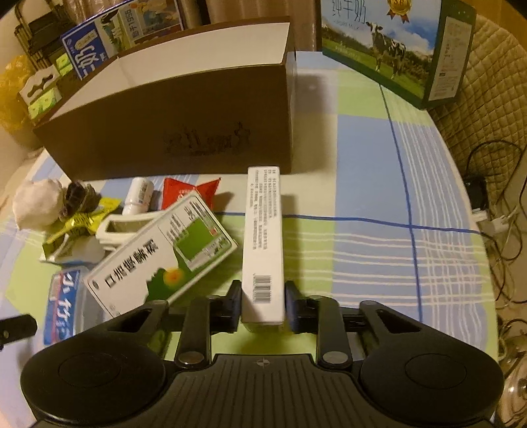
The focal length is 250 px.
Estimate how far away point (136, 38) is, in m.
0.366
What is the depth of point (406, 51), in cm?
24.6
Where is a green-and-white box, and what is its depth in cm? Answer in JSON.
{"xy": [157, 260], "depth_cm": 16.5}
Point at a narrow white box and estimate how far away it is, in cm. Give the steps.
Pixel: (263, 237)
Edges: (243, 246), (282, 245)
Span in the image = √((282 - 243)² + (246 - 245)²) = 39 px
Physical span ≈ 2.3 cm
Depth = focal length × physical span / span in the image = 250 × 2.3 / 39 = 14.7 cm
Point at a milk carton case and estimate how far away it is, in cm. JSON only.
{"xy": [385, 43], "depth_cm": 27.2}
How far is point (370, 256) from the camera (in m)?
0.191
